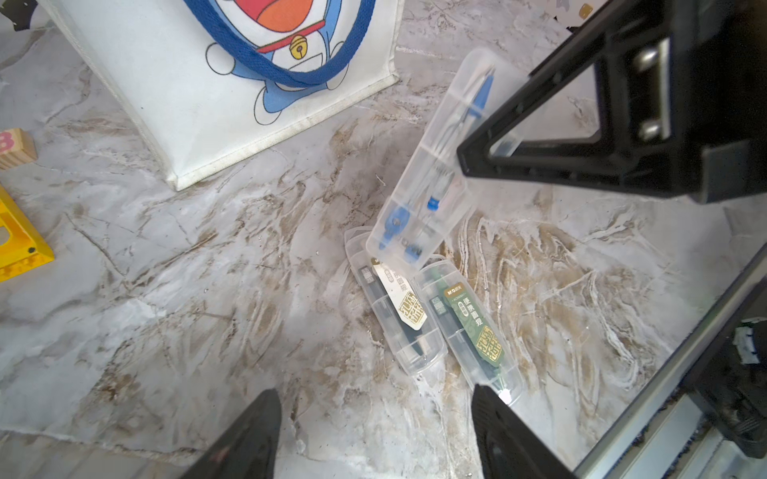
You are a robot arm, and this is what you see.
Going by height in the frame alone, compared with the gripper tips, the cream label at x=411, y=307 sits higher.
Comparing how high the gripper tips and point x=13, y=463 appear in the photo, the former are higher.
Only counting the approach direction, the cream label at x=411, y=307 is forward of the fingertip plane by 13 centimetres.
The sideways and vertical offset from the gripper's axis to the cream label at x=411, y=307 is 3 centimetres right and 6 centimetres down.
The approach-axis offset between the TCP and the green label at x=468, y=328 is 12 centimetres.
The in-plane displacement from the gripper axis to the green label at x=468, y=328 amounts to 8 centimetres right and 8 centimetres down.
